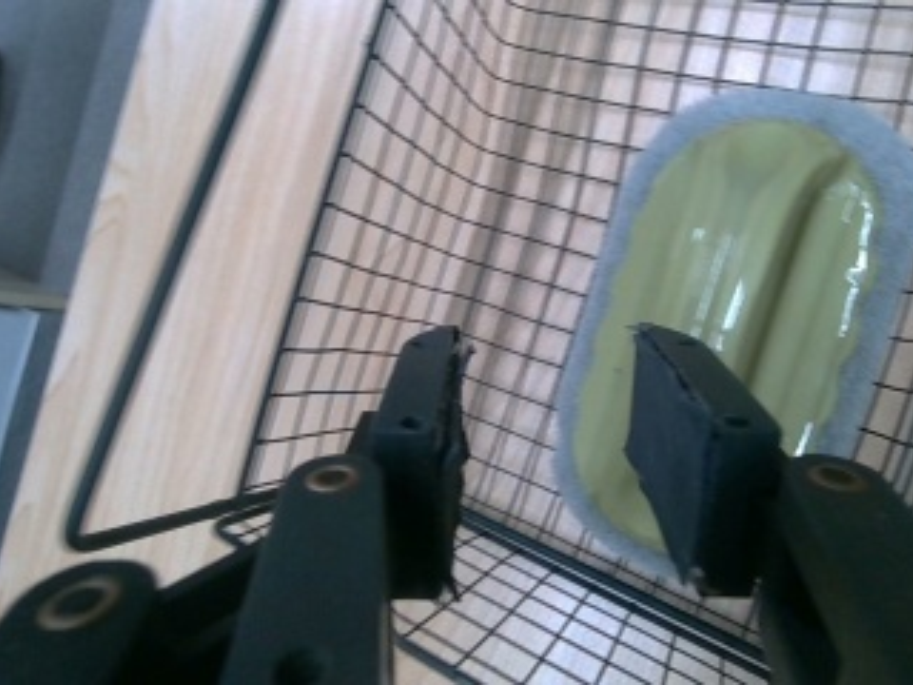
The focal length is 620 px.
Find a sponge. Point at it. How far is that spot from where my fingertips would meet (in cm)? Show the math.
Where the fingertips would meet: at (538, 384), depth ~ 11.4 cm
Sponge: at (751, 269), depth ~ 15.5 cm
Forward = object depth - fingertip depth = 15.5 - 11.4 = 4.1 cm
Right of the fingertips ~ 5.7 cm
Down from the fingertips ~ -2.6 cm
Straight-line distance = sqrt(forward**2 + right**2 + down**2) = sqrt(4.1**2 + 5.7**2 + (-2.6)**2) = 7.5 cm
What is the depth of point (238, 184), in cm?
27.7
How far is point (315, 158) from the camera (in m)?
0.260
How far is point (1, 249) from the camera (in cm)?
133.8
